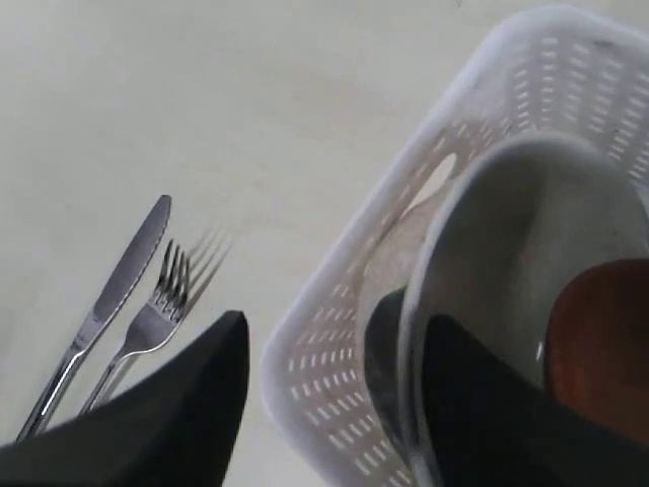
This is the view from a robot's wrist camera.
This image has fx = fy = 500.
For the spot at pixel (88, 39) versus the spot at pixel (301, 110), the deeper object is the spot at pixel (88, 39).
The spot at pixel (107, 284) is more remote from the camera than the spot at pixel (445, 368) by 193 millimeters.
From where the picture was taken, the spot at pixel (304, 409) is about 238 millimeters away.
From the lens, the spot at pixel (131, 383) is about 278 millimeters away.
Seen from the camera, the spot at pixel (212, 383) lies at a depth of 88 millimeters.
The spot at pixel (301, 110) lies at a distance from the spot at pixel (131, 383) of about 176 millimeters.
